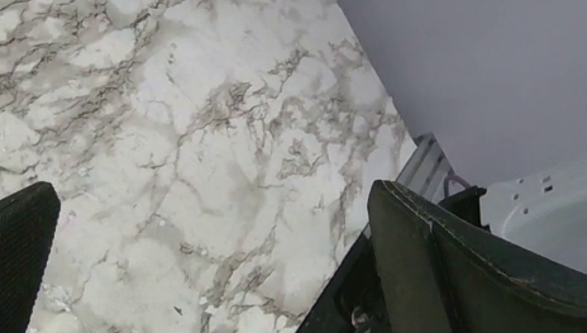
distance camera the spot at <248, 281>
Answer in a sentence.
From the lens, the spot at <248, 281> is about 0.471 m away.
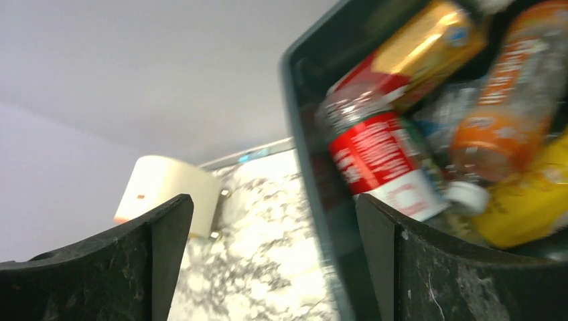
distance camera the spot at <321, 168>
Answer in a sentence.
From the lens, the spot at <321, 168> is about 0.238 m away.
